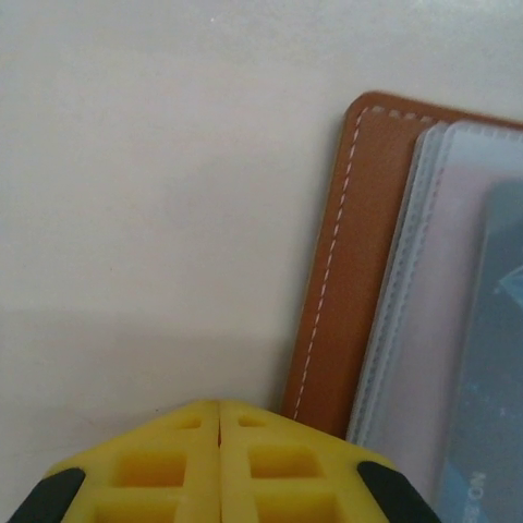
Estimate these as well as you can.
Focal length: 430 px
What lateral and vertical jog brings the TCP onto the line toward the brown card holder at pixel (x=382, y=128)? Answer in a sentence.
To line the gripper up with the brown card holder at pixel (x=382, y=128), it should move 1.2 in right and 2.4 in up.
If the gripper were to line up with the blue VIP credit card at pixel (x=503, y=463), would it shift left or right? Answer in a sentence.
Horizontally, the blue VIP credit card at pixel (x=503, y=463) is offset from the gripper to the right.
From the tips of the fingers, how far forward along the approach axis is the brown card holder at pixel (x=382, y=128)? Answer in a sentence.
Depth-wise, along the approach, the brown card holder at pixel (x=382, y=128) lies in front of the fingers by 0.6 in.
